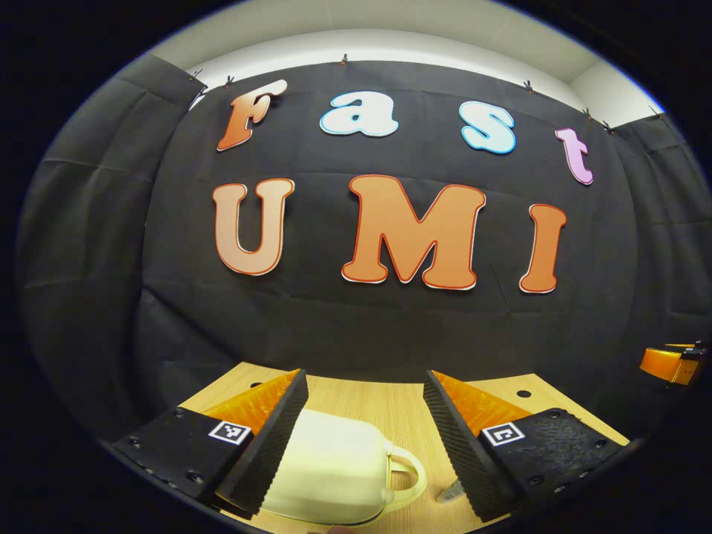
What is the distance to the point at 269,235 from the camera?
68.2 centimetres

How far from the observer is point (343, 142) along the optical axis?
0.617 meters

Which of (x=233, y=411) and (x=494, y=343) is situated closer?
(x=233, y=411)

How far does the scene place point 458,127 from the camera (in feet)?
1.868

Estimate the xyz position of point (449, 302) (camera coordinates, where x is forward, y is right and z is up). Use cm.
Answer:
(67.6, 28.3, -12.1)

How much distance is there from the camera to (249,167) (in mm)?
658

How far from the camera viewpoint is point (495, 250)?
2.073 feet

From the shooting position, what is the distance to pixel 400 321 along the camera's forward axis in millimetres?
709

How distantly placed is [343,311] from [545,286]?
660mm

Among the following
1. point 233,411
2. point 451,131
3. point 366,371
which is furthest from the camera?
point 366,371

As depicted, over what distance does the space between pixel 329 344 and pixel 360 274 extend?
30.1 cm

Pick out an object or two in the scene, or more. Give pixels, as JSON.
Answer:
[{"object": "closed cream suitcase", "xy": [331, 467]}]

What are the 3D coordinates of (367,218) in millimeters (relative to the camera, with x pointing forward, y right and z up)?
(644, 31, 153)

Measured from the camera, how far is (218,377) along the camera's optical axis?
0.777 m

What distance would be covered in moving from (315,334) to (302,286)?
0.193 meters

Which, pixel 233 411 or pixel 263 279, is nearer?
pixel 233 411

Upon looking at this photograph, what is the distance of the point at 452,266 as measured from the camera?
641mm

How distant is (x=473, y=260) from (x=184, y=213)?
1.008 metres
